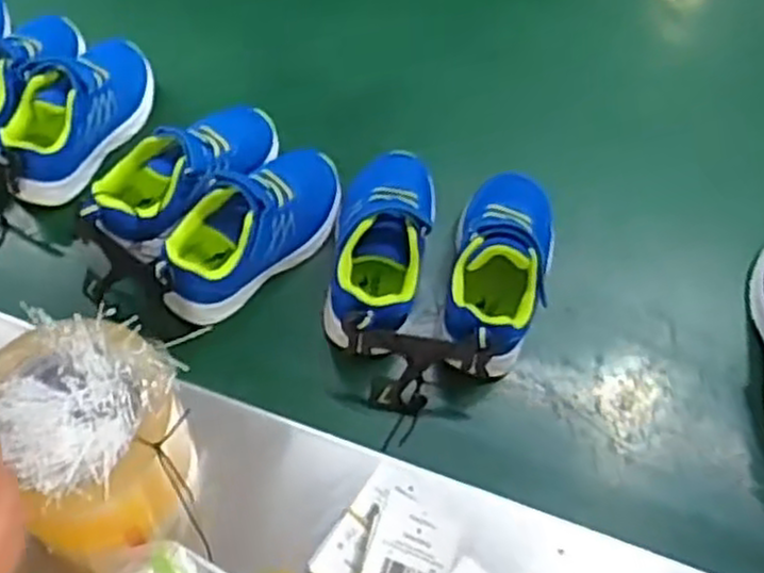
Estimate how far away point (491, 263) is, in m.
0.56
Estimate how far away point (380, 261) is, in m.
0.56
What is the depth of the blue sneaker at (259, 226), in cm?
60.0
